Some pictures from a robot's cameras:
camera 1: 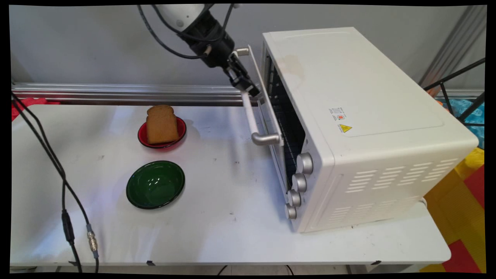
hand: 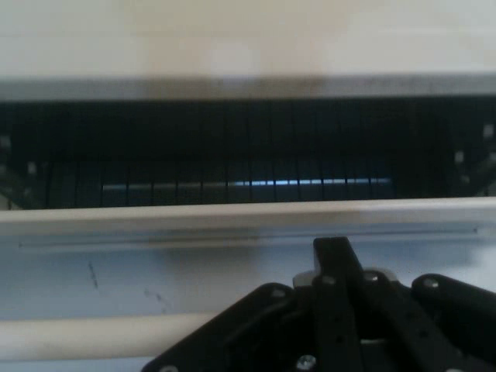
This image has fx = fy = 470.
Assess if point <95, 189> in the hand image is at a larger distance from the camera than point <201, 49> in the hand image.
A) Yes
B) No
A) Yes
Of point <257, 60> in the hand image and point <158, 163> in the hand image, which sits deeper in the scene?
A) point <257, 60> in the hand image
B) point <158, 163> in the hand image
B) point <158, 163> in the hand image
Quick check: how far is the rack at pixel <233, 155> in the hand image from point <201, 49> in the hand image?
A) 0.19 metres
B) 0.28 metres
B) 0.28 metres
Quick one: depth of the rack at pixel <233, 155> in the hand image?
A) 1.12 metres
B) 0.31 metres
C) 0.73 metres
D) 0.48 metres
D) 0.48 metres
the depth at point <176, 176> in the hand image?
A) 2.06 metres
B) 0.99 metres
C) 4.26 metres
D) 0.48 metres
D) 0.48 metres
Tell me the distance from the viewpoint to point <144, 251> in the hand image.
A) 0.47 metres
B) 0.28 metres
A) 0.47 metres
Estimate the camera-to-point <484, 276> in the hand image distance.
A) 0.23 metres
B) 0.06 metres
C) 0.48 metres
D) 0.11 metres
C) 0.48 metres
